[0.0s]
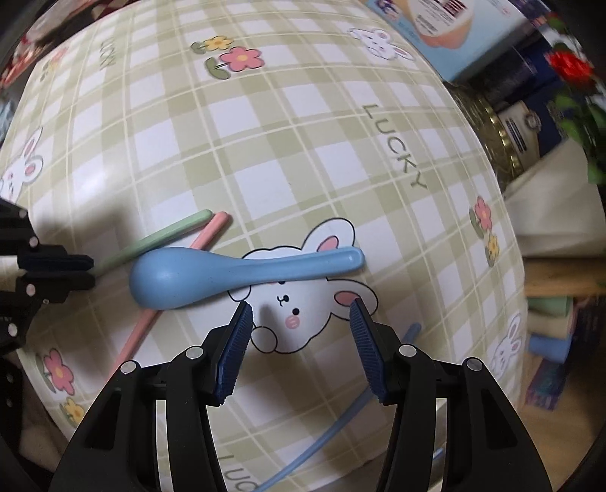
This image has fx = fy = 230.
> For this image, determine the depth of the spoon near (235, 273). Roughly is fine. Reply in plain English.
It's 130 mm away.
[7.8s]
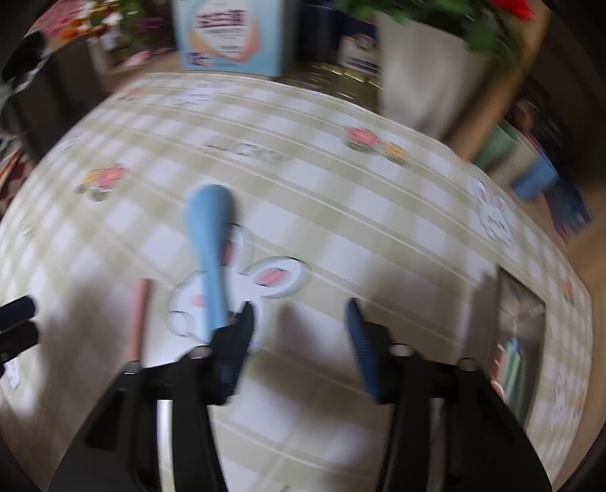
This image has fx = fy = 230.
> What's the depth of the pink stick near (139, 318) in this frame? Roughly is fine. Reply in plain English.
It's about 138 mm away.
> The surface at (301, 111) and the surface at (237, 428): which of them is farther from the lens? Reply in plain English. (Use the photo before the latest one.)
The surface at (301, 111) is the farther one.
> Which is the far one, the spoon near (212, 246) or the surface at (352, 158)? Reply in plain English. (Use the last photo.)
The surface at (352, 158) is more distant.
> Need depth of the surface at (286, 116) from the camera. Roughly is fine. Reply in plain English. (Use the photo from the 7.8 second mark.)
The surface at (286, 116) sits about 255 mm away.
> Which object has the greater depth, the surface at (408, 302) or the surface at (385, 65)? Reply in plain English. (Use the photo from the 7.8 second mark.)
The surface at (385, 65) is farther.
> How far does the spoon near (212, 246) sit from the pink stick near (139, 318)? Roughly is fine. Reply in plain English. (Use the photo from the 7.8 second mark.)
approx 80 mm
